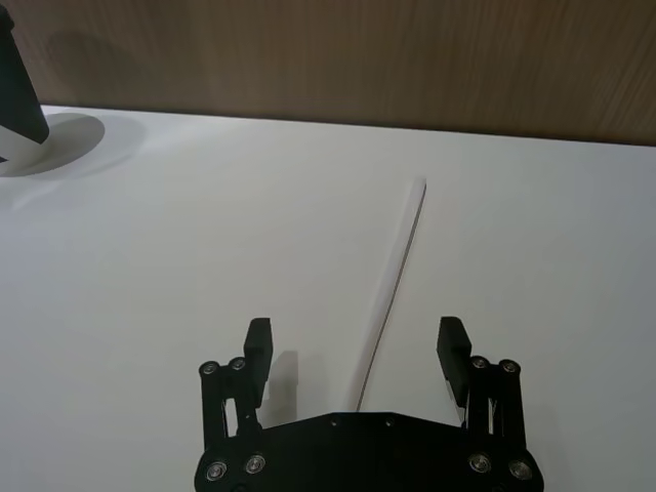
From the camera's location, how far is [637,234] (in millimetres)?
252

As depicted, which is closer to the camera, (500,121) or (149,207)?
(149,207)

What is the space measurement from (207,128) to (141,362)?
0.724 feet

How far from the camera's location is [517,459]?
0.333 feet

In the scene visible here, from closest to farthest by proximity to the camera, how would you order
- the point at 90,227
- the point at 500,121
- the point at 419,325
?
the point at 419,325
the point at 90,227
the point at 500,121

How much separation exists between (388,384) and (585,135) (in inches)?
10.95

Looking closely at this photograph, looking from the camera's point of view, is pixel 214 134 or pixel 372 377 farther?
pixel 214 134

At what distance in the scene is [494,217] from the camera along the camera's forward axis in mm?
264

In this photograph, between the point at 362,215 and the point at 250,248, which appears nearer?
the point at 250,248

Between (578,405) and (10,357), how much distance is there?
260mm

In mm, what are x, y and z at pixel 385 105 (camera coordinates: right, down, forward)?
(47, -115, 333)

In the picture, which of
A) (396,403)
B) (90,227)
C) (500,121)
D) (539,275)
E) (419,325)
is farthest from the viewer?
(500,121)

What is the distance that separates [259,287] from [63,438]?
10.7 cm

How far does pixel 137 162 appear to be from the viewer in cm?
30.8

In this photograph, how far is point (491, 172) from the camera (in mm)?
299

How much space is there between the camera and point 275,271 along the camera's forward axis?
230mm

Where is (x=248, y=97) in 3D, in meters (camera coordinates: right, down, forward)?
(-0.068, -0.126, 0.345)

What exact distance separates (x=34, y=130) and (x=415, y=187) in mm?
282

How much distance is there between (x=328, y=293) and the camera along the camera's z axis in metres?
0.219

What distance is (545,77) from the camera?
299 millimetres

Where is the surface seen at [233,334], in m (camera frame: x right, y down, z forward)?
(-0.047, 0.044, 0.199)

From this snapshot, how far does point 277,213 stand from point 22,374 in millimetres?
157

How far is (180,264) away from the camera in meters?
0.233
